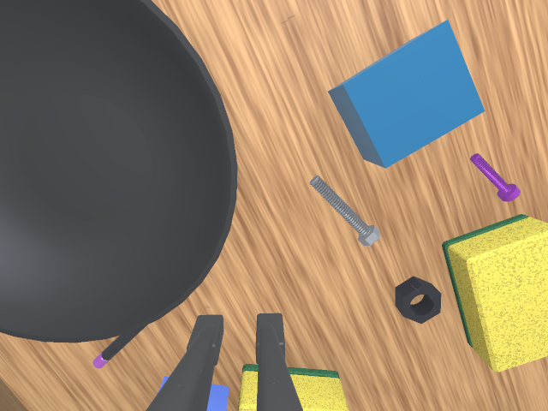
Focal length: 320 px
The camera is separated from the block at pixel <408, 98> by 0.156 metres.
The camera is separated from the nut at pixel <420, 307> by 0.225 metres.
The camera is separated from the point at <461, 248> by 0.202 metres.
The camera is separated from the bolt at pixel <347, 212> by 0.201 metres.
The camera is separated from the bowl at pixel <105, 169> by 0.195 metres.
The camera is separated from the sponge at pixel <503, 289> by 0.195 metres.
